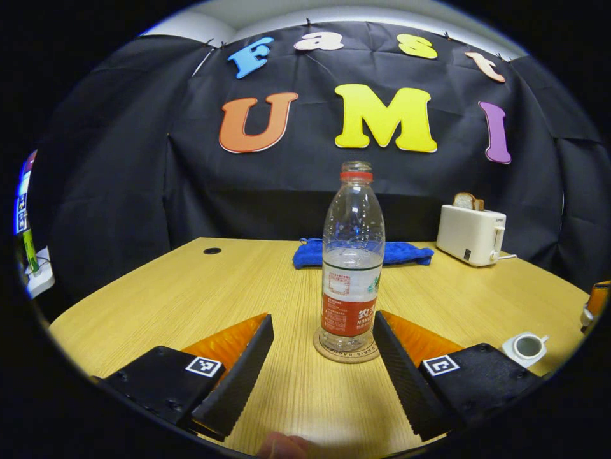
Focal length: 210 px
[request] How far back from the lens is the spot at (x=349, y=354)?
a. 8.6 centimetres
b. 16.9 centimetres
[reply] b.
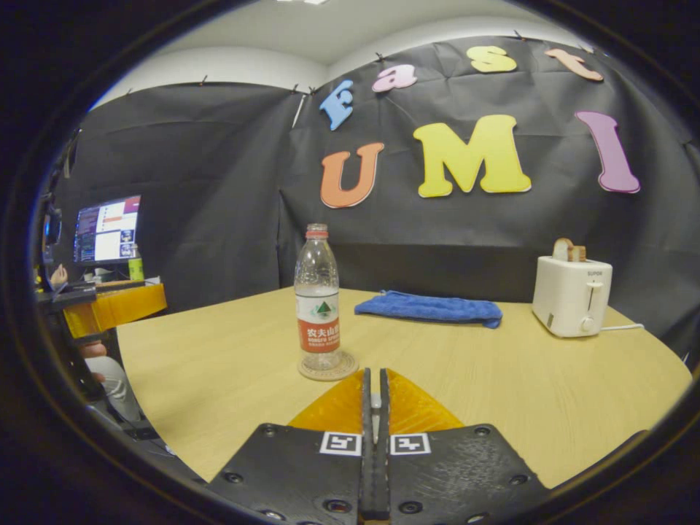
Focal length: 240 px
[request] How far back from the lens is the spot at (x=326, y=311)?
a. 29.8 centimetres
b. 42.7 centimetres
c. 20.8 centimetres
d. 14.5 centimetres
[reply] a.
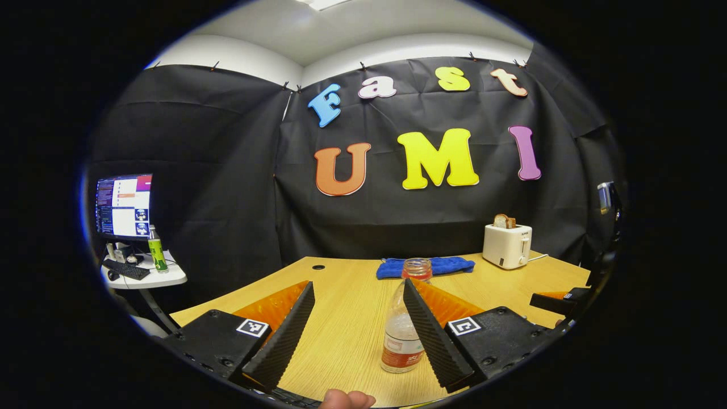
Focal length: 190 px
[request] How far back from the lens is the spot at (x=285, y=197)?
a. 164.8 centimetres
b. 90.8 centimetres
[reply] b.
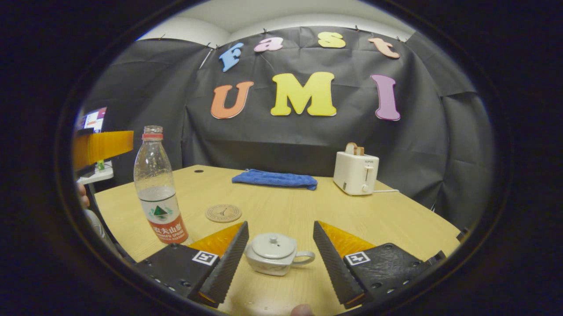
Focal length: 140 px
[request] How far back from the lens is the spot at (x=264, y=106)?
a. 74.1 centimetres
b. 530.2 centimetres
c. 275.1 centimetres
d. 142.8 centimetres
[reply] a.
